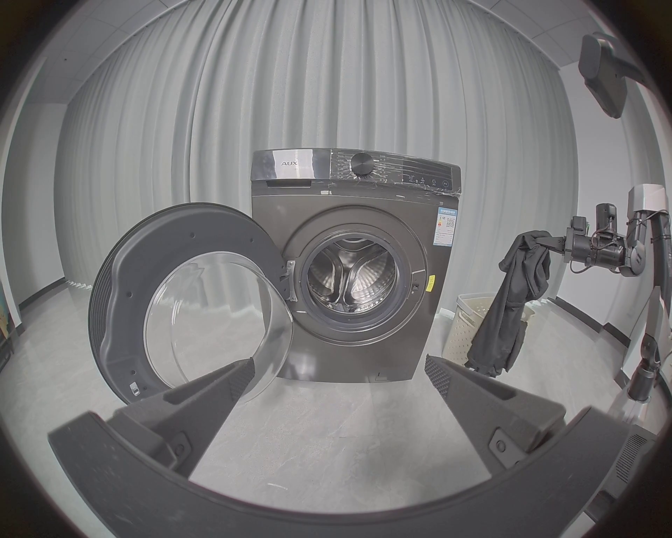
How far is the machine @ (357,266) to pixel (200,156)?
=> The segment joining the machine @ (357,266) and pixel (200,156) has a length of 43.6 inches.
How far is the cream laundry basket @ (471,318) to pixel (186,266)?
=> The segment joining the cream laundry basket @ (471,318) and pixel (186,266) has a length of 35.5 inches.
How far is pixel (335,384) to pixel (322,404)?
=> The segment joining pixel (335,384) and pixel (322,404) has a length of 4.2 inches.
How far is pixel (416,414) to pixel (363,421)?
=> The segment joining pixel (416,414) and pixel (363,421) has a length of 8.3 inches.
Find how much deeper pixel (335,384) is than pixel (186,266) in this image.
=> Measured from the camera, pixel (335,384) sits behind pixel (186,266) by 17.6 inches.
If I'm looking through this camera, how far away is the machine @ (357,266)?
=> The depth of the machine @ (357,266) is 32.1 inches.
